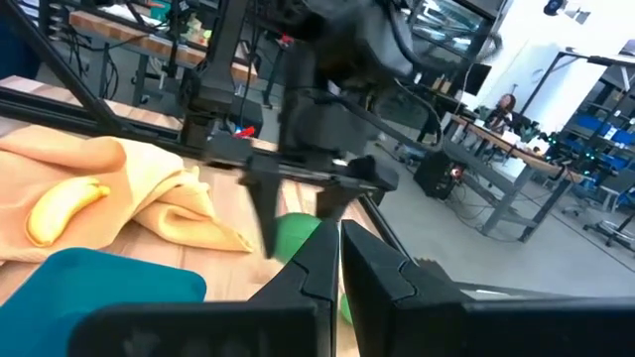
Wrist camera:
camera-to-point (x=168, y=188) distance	0.41 m.
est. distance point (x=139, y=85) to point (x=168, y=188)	2.70 m.
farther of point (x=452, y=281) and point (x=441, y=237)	Point (x=441, y=237).
